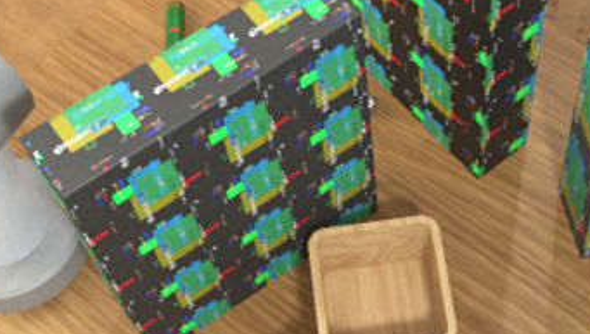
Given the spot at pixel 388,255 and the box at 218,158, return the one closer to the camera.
The box at 218,158, I think.
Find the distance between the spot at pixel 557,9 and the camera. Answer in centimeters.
I'd say 160.8 centimetres.
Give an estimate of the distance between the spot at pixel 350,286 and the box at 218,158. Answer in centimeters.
The distance is about 21.8 centimetres.
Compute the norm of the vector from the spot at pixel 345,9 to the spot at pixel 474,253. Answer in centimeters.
Roughly 28.3 centimetres.
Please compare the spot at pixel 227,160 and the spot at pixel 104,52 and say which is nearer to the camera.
The nearer one is the spot at pixel 227,160.
